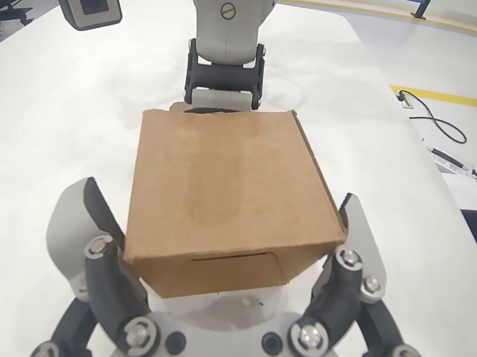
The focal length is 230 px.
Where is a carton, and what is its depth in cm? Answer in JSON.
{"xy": [226, 186], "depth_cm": 9.9}
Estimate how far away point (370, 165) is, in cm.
22.1
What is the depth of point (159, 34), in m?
0.357
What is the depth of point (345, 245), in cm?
8.8
